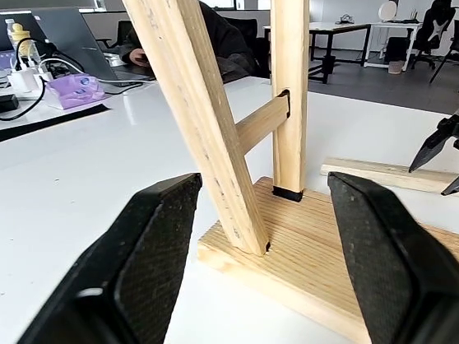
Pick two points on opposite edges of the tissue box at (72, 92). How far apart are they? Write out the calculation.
Real span ≈ 7.9 cm
Edges: (69, 76), (76, 106)
Span in the image = √((76 - 69)² + (106 - 76)²) = 31 px
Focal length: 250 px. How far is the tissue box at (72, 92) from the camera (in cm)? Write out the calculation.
Distance = focal length · real span / span in the image = 250 · 7.9 / 31 = 63.7 cm
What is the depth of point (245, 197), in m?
0.194
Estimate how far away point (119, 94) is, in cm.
79.8
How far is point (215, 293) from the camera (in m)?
0.230
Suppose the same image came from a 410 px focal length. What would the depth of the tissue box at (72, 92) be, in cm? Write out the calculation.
Distance = focal length · real span / span in the image = 410 · 7.9 / 31 = 104.5 cm
